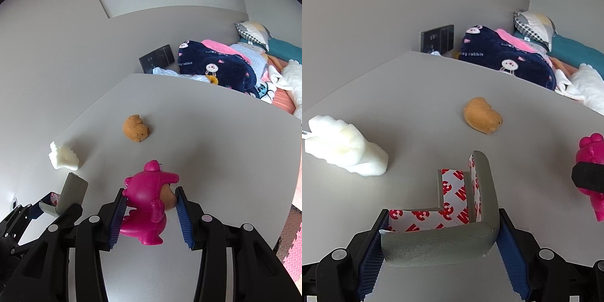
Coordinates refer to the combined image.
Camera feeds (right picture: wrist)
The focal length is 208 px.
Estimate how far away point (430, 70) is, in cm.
34.1
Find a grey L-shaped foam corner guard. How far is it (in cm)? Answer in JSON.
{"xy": [443, 245], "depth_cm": 8.7}
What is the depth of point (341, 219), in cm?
15.1
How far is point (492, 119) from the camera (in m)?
0.218
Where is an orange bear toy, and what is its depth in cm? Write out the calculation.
Position in the image: (482, 116)
Opposite edges: (467, 103), (495, 131)
Apparent size = √((495 - 467)² + (131 - 103)²) = 40 px
True size ≈ 4.4 cm
Distance from the camera = focal length · true size / apparent size = 208 · 4.4 / 40 = 22.9 cm
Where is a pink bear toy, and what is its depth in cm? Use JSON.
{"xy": [597, 151], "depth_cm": 11.9}
